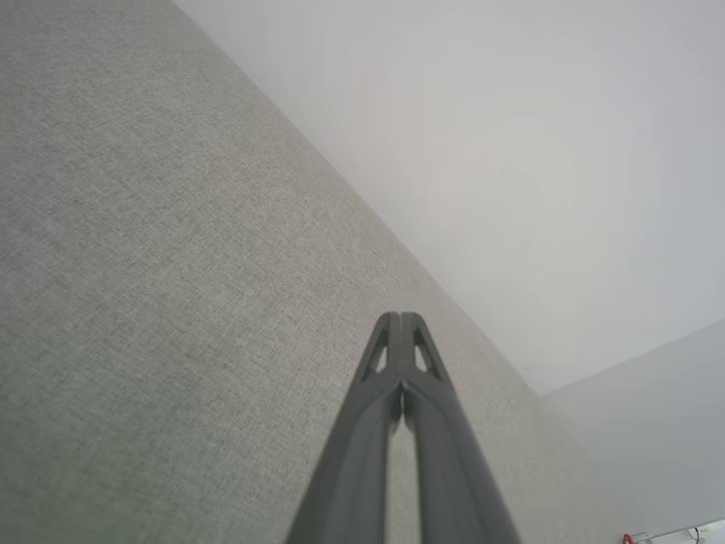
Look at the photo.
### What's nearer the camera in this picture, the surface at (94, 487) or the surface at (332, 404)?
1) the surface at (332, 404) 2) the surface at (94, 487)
2

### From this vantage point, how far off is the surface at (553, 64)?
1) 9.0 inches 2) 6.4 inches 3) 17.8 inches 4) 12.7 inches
3

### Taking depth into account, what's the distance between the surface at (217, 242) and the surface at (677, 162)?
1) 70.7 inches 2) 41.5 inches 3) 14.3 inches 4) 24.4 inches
4

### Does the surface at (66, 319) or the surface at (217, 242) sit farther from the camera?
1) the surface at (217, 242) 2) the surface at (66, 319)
1

